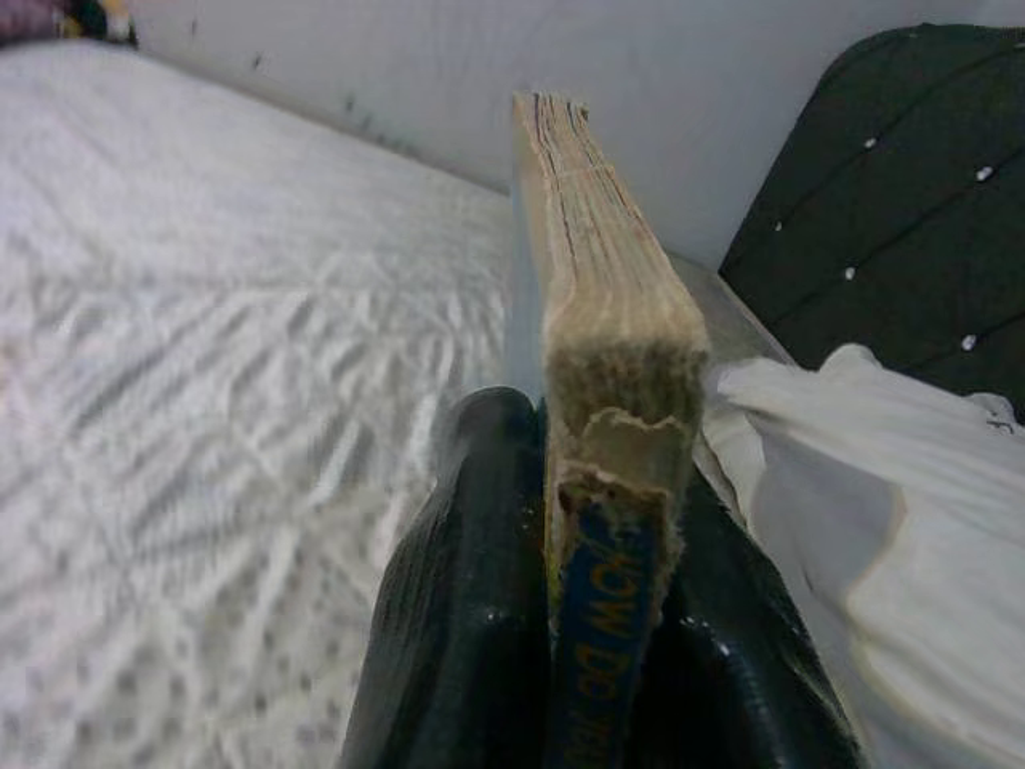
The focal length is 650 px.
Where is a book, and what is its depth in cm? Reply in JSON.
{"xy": [599, 287], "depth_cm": 6.9}
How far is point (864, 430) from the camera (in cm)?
51.4
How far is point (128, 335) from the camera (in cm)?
48.6
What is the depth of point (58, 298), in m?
0.494
